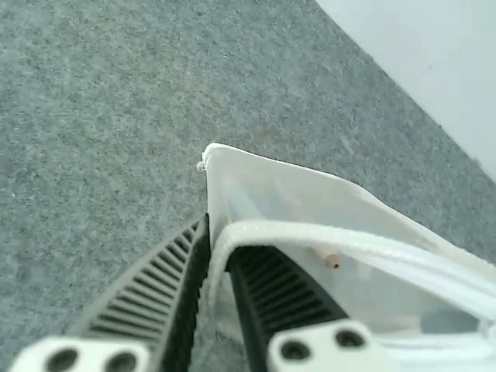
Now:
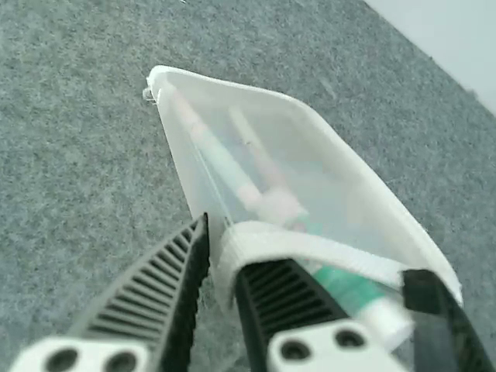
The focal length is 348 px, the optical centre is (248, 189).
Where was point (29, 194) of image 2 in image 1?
[73, 215]
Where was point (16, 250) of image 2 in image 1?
[56, 266]
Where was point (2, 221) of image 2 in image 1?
[47, 237]
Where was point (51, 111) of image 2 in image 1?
[102, 143]
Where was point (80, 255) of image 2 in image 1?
[112, 276]
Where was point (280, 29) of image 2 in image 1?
[307, 88]
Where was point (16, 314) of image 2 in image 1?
[48, 326]
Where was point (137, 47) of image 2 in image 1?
[182, 93]
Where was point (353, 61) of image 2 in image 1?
[370, 123]
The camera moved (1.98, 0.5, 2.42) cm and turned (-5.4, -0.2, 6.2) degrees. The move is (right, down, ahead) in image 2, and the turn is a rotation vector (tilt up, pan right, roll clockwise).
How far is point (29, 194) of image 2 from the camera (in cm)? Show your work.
Same point in image 1: (73, 215)
Lens distortion: small
Without the rotation = (73, 215) rotated by (5.4, 0.2, -6.2) degrees = (77, 201)
Shift in x = 77 − 29 = 48 px
Pixels from centre = 77 − 248 = -171 px
Depth = (focal length × move right − pixels from centre × move ahead) / shift = (348 × 1.98 − (-171) × 2.42) / 48 = (689.04 − (-413.82)) / 48 = 1102.86 / 48 = 23.0 cm
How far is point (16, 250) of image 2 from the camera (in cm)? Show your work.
Same point in image 1: (56, 266)
Lens distortion: small
Without the rotation = (56, 266) rotated by (5.4, 0.2, -6.2) degrees = (69, 252)
Shift in x = 69 − 16 = 53 px
Pixels from centre = 69 − 248 = -179 px
Depth = (focal length × move right − pixels from centre × move ahead) / shift = (348 × 1.98 − (-179) × 2.42) / 53 = (689.04 − (-433.18)) / 53 = 1122.22 / 53 = 21.2 cm
